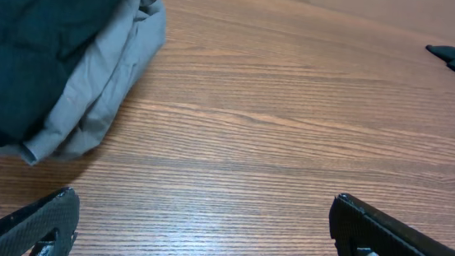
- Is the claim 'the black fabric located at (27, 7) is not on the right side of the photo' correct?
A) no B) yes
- B
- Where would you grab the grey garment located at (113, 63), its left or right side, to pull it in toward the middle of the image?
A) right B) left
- A
